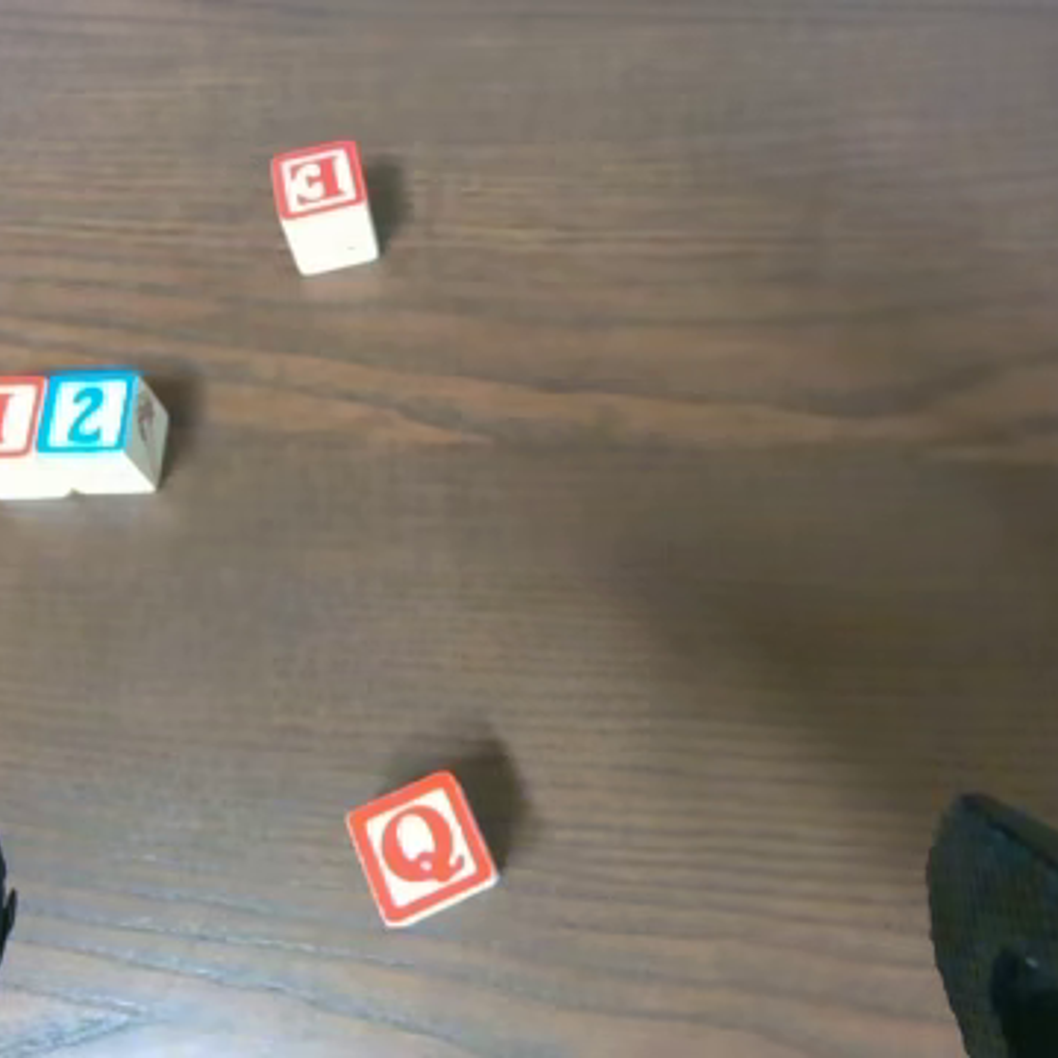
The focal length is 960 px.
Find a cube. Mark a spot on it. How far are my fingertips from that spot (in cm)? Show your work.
Where the fingertips would meet: at (450, 875), depth ≈ 9.5 cm
Cube: at (321, 192), depth ≈ 32.4 cm
Ahead = object depth - fingertip depth = 32.4 - 9.5 = 22.9 cm
Right of the fingertips ≈ -4.4 cm
Down from the fingertips ≈ -14.8 cm
Distance = √(ahead² + right² + down²) = √(22.9² + (-4.4)² + (-14.8)²) = 27.6 cm
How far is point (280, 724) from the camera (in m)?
0.287
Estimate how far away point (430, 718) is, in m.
0.284
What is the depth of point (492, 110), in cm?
37.1
